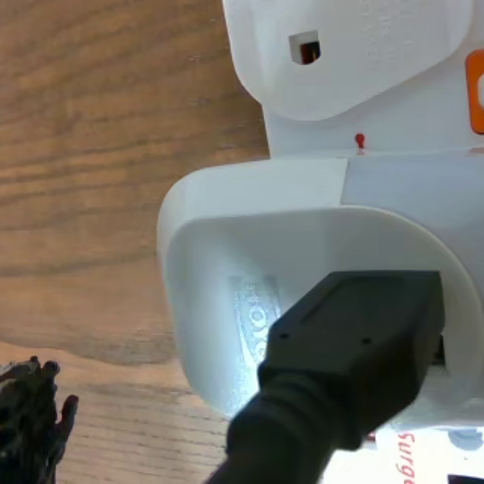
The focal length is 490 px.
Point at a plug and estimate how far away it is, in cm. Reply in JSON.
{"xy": [350, 9], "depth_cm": 9.0}
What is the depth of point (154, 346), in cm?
16.8
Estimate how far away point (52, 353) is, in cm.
18.9
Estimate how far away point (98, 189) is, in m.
0.16
